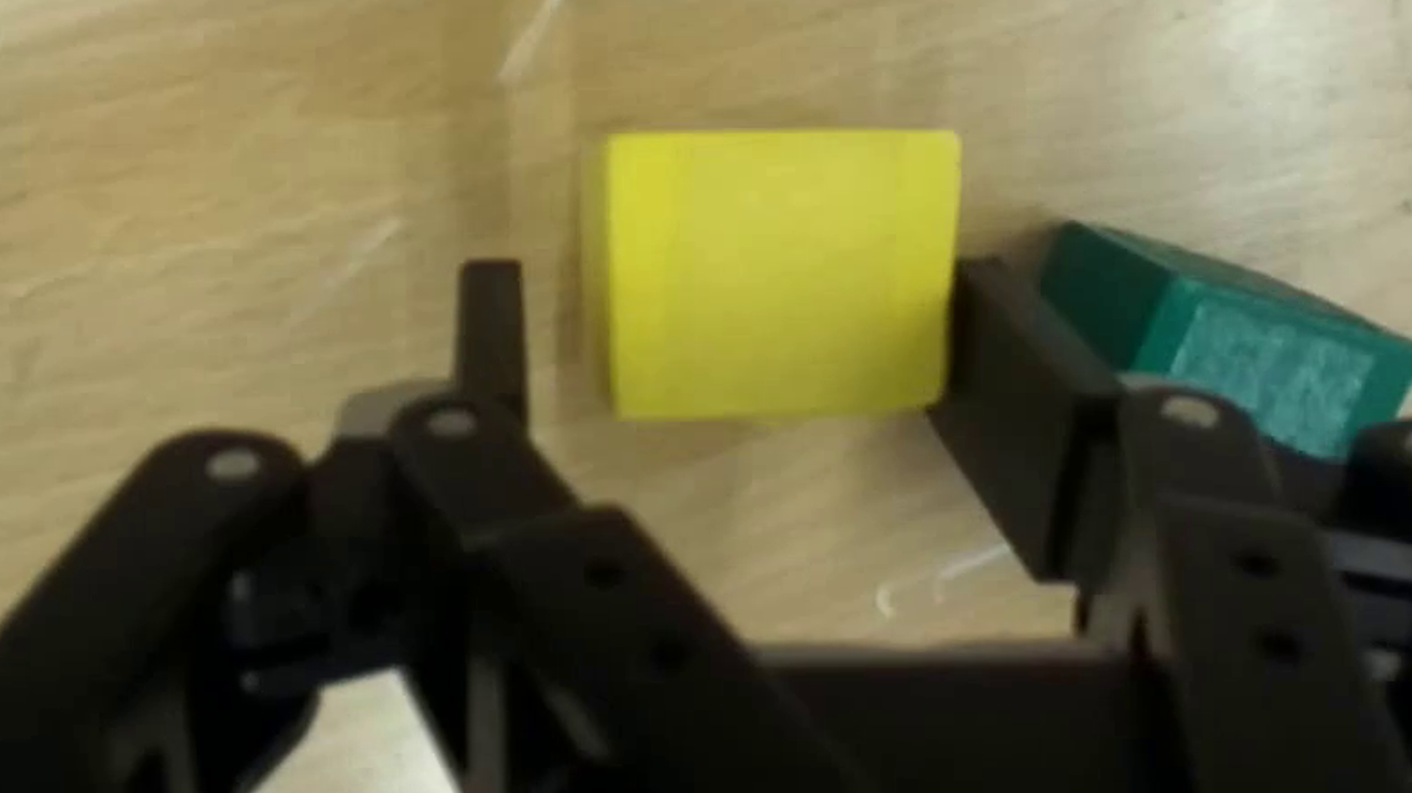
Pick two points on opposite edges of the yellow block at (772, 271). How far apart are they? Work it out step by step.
Physical size ≈ 3.3 cm
Opposite edges: (772, 132), (772, 415)
Size in the image = 415 - 132 = 283 px
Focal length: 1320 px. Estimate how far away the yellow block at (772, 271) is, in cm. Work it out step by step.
Distance from the camera = focal length * physical size / size in the image = 1320 * 3.3 / 283 = 15.4 cm
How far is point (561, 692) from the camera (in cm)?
8.5
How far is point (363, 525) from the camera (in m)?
0.116
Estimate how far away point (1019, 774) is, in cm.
8.4
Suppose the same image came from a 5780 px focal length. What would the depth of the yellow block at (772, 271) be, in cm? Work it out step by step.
Distance from the camera = focal length * physical size / size in the image = 5780 * 3.3 / 283 = 67.4 cm
